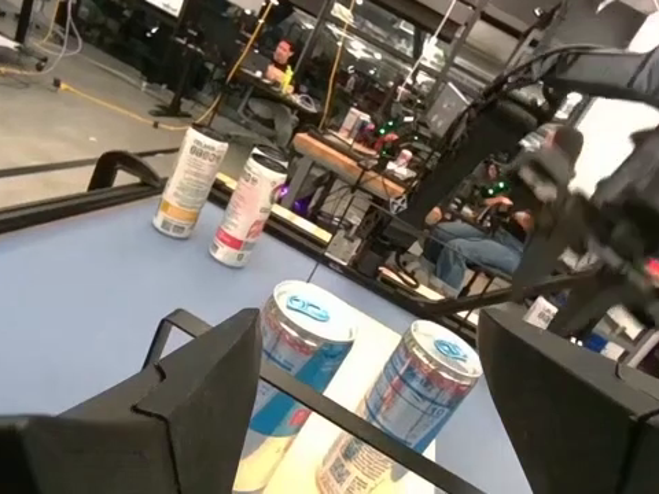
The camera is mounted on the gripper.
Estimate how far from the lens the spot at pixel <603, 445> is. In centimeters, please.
6.5 cm
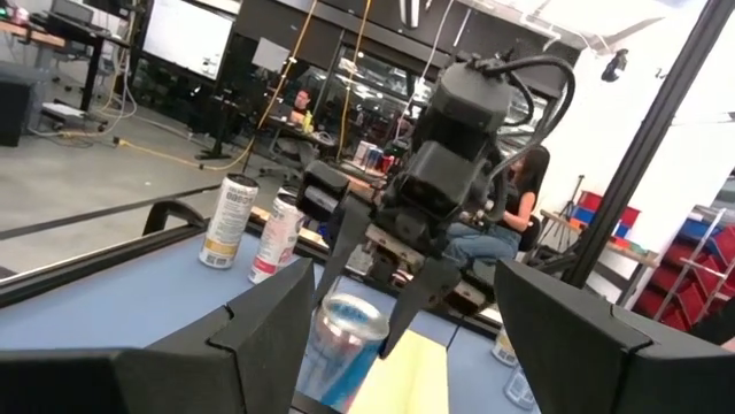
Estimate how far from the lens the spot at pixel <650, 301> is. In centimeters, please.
366.8 cm
